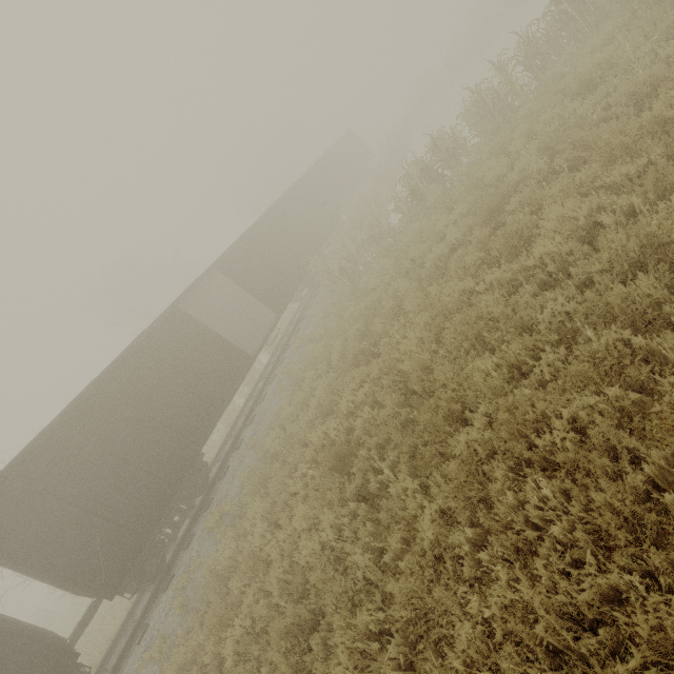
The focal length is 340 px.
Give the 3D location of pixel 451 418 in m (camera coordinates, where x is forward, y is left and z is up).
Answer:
(4.59, -1.56, -1.11)

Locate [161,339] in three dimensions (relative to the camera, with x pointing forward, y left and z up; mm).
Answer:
(11469, 5967, -90)

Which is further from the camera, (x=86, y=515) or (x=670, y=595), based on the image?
(x=86, y=515)

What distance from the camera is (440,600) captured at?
3102 millimetres

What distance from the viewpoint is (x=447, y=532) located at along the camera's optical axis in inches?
146

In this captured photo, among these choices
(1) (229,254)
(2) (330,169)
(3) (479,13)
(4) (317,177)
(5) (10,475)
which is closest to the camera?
(5) (10,475)

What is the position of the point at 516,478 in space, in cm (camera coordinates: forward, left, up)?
(361, -192, -152)

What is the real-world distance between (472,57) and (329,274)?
3313 cm

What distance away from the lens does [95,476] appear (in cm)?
866

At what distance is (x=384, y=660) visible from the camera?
3.35 meters

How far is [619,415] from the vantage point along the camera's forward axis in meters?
2.97

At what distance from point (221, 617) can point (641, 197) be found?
29.7 feet

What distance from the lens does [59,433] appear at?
8.66 meters

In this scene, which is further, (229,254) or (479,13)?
(479,13)

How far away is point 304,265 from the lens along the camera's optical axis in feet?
60.2

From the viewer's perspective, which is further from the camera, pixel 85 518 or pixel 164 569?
pixel 164 569

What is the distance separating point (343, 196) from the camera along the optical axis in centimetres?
2550

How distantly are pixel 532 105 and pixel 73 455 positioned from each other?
51.7 ft

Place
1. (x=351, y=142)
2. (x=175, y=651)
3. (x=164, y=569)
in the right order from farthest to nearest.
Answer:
(x=351, y=142) → (x=164, y=569) → (x=175, y=651)

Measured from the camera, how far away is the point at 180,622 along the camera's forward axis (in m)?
7.43

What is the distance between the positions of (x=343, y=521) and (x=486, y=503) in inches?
88.1
